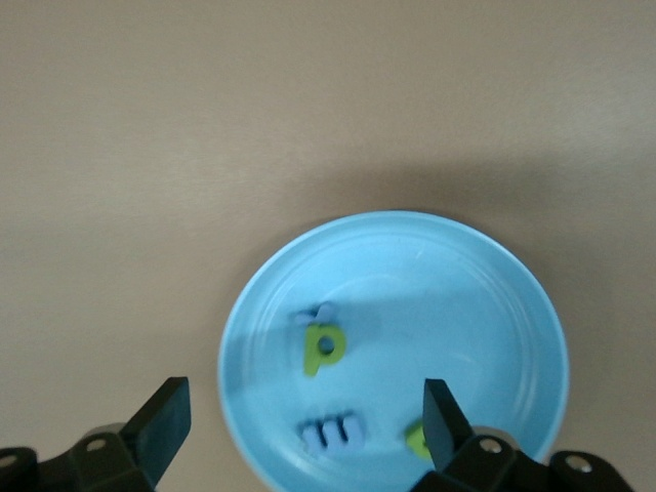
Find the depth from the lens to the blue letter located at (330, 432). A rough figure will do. 25cm
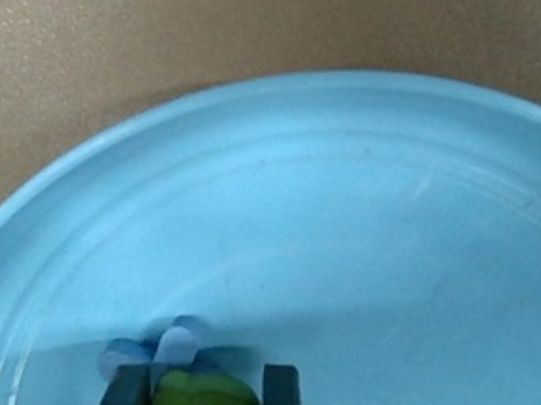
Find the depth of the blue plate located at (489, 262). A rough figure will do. 17cm
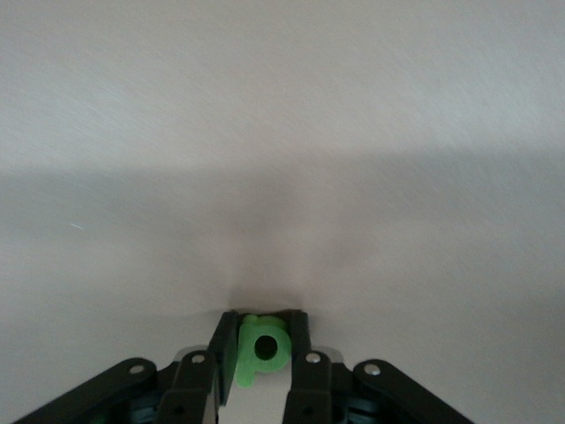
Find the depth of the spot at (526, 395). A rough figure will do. 16cm
